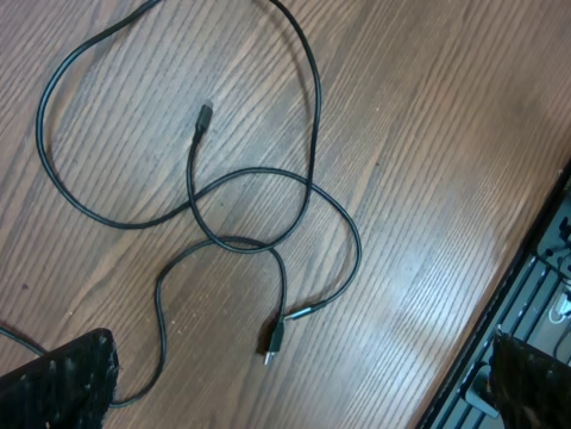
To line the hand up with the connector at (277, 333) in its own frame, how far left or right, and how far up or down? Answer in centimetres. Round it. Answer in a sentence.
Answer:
It's 3 cm to the left and 19 cm down.
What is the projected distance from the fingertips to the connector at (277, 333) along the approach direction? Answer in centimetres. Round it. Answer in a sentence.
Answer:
The connector at (277, 333) is 21 cm ahead.
